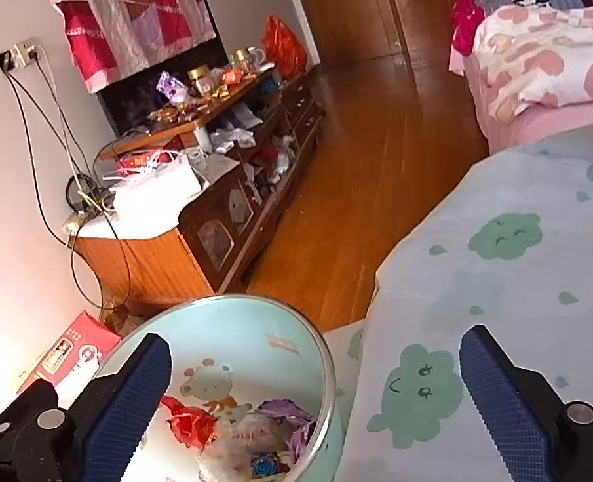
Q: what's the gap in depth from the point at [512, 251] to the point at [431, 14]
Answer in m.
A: That's about 2.509 m.
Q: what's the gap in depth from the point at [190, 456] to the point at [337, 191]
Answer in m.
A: That's about 1.305 m.
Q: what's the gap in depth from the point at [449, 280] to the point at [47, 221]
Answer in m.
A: That's about 0.874 m.
